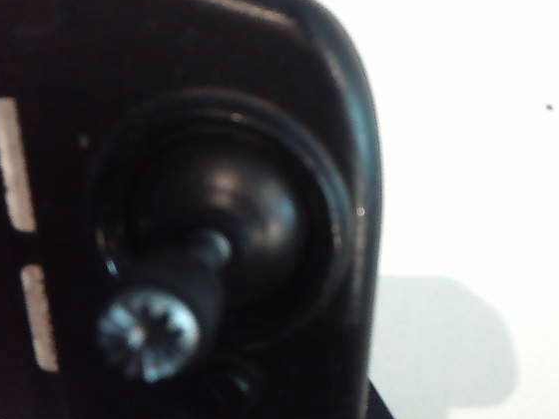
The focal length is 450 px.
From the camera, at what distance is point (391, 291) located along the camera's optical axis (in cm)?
10.0

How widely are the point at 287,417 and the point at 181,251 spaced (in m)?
0.030

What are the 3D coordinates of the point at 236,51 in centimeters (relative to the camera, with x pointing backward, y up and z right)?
(-6.0, 2.1, -0.6)

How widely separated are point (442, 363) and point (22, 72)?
0.329ft

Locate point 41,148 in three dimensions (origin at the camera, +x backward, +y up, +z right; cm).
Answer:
(-6.9, 0.9, -3.5)

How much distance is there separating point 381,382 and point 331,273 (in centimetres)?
6.1

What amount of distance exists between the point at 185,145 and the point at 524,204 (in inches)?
2.61

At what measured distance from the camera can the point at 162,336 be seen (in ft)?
0.171

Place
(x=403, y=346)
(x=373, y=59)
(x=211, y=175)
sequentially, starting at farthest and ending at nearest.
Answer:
(x=403, y=346)
(x=373, y=59)
(x=211, y=175)

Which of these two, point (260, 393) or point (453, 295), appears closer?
point (260, 393)

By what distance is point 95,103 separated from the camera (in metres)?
0.065

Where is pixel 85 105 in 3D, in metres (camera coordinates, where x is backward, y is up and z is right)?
(-0.066, 0.015, -0.027)

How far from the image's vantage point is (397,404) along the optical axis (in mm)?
111

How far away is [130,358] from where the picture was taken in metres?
0.052

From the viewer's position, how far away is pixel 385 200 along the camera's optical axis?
9.2cm

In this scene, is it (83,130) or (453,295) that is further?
(453,295)

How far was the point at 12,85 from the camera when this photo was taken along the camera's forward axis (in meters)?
0.068

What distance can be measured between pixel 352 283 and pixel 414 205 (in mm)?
36

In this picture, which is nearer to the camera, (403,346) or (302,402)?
(302,402)

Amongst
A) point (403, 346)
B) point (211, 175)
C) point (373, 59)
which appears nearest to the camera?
point (211, 175)

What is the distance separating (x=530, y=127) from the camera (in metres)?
0.082

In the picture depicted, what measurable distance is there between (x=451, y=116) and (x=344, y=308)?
0.145ft

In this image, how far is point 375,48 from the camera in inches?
3.24
